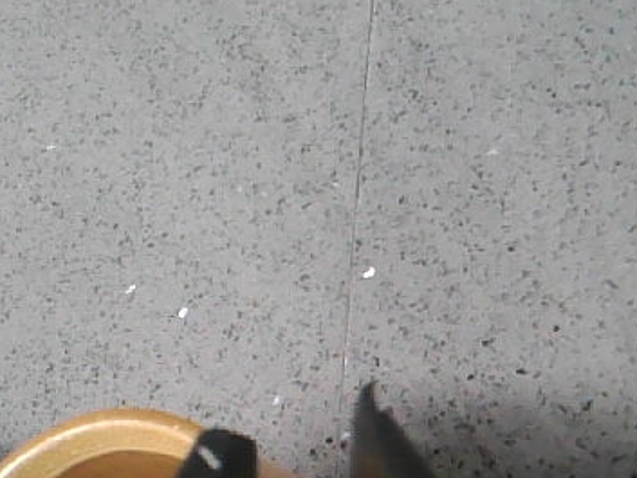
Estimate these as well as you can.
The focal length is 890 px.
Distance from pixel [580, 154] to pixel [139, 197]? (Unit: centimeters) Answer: I'd say 17.9 centimeters.
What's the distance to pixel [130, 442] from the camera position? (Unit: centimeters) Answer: The camera is 17.7 centimeters from pixel [130, 442].
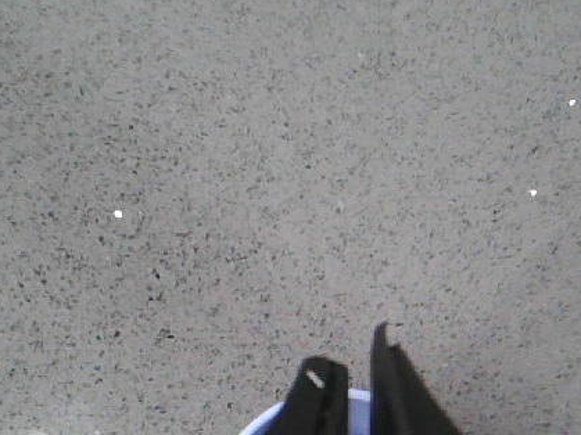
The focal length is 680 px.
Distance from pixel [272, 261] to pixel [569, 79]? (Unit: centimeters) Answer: I'd say 20.9 centimeters.
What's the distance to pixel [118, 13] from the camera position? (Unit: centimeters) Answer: The camera is 43.8 centimeters from pixel [118, 13].
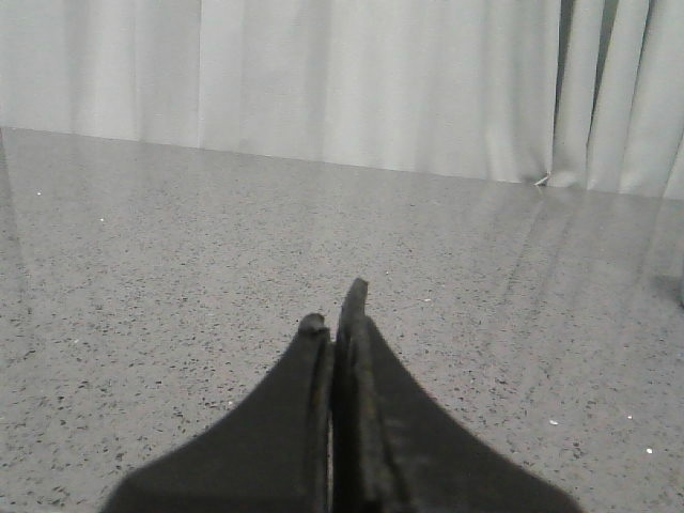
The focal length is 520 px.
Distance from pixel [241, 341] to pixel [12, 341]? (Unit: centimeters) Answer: I'd say 11.9 centimeters.
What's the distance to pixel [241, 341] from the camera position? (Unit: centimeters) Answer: The camera is 30.2 centimeters from pixel [241, 341].
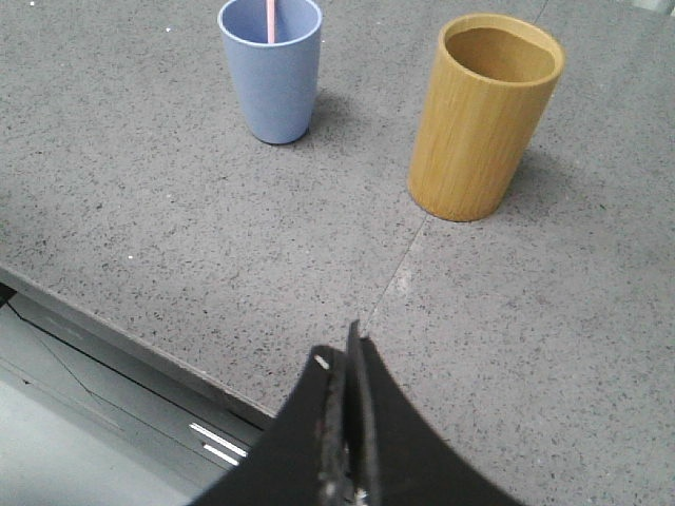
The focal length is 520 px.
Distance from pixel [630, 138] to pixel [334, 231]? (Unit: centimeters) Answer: I'd say 30.0 centimeters.
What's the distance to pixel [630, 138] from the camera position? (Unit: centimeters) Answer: The camera is 48.8 centimeters from pixel [630, 138].
